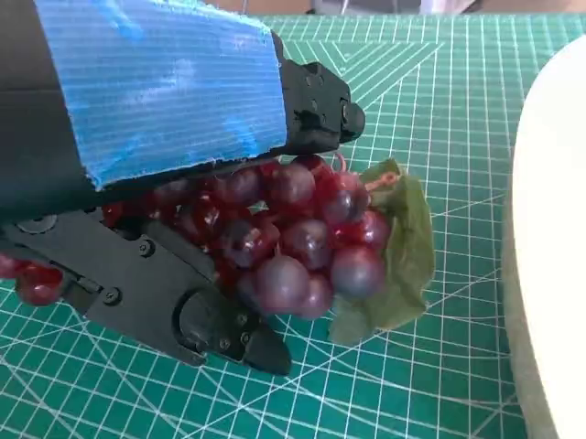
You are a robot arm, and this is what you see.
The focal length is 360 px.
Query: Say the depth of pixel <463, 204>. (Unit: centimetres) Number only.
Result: 17.0
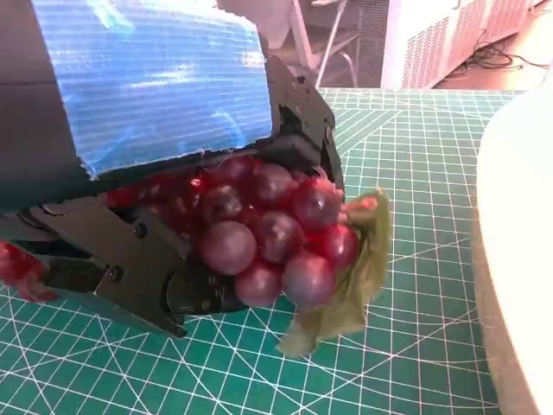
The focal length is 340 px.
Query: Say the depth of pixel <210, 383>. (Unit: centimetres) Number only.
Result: 12.4
